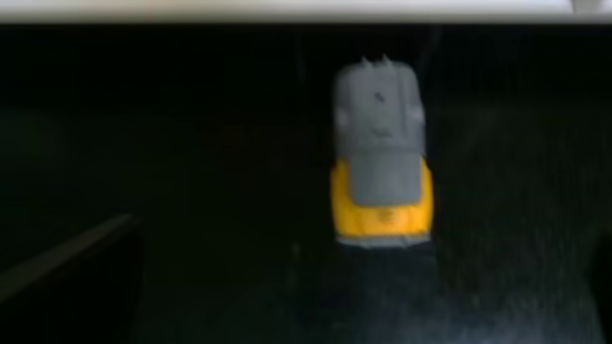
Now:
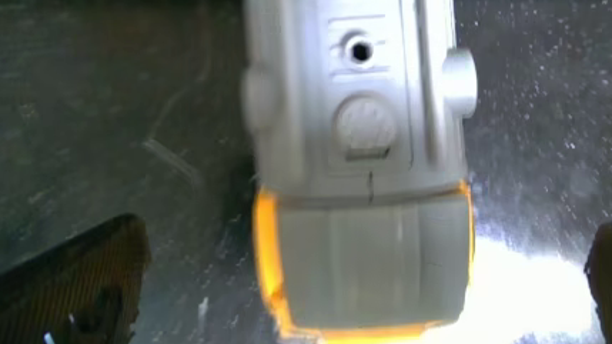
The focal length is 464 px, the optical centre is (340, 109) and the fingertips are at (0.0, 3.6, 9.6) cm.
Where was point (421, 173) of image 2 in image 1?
[402, 141]
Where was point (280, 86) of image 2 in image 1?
[350, 110]
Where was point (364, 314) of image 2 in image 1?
[381, 192]
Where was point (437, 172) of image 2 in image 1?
[407, 141]
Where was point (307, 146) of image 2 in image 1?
[360, 130]
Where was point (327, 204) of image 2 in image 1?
[368, 151]
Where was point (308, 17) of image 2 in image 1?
[360, 86]
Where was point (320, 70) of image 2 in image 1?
[366, 105]
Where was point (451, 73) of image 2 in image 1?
[411, 107]
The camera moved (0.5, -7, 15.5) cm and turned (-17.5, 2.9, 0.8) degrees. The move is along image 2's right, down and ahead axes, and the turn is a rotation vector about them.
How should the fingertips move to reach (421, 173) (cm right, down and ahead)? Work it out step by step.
In image 1: (402, 141)
Lens distortion: small
With the camera's turn undone = (402, 141) rotated by (17.5, -2.9, -0.8) degrees = (379, -3)
Disparity in y = -3 − 173 = -176 px
Pixels from centre = -3 − 109 = -112 px
Depth = (focal length × move down − pixels from centre × move ahead) / disparity = (464 × (-7) − (-112) × 15.5) / (-176) = (-3248 − (-1736)) / (-176) = -1512 / (-176) = 8.6 cm
Right of the camera = (x − centre x) × depth / focal length = (421 − 340) × 8.6 / 464 = 1.5 cm
Down from the camera = (y − centre y) × depth / focal length = (173 − 109) × 8.6 / 464 = 1.2 cm
From the fingertips = (right, down, depth) − fingertips = (1.5, 1.2, 8.6) − (0.0, 3.6, 9.6) = (1.5, -2.4, -1.0) cm
Between the fingers? no
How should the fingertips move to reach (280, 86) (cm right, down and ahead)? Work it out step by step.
In image 1: (350, 110)
Lens distortion: small
With the camera's turn undone = (350, 110) rotated by (17.5, -2.9, -0.8) degrees = (325, -36)
Disparity in y = -36 − 86 = -122 px
Pixels from centre = -36 − 109 = -145 px
Depth = (focal length × move down − pixels from centre × move ahead) / disparity = (464 × (-7) − (-145) × 15.5) / (-122) = (-3248 − (-2247.5)) / (-122) = -1000.5 / (-122) = 8.2 cm
Right of the camera = (x − centre x) × depth / focal length = (280 − 340) × 8.2 / 464 = -1.1 cm
Down from the camera = (y − centre y) × depth / focal length = (86 − 109) × 8.2 / 464 = -0.4 cm
From the fingertips = (right, down, depth) − fingertips = (-1.1, -0.4, 8.2) − (0.0, 3.6, 9.6) = (-1.1, -4.0, -1.4) cm
Between the fingers? no
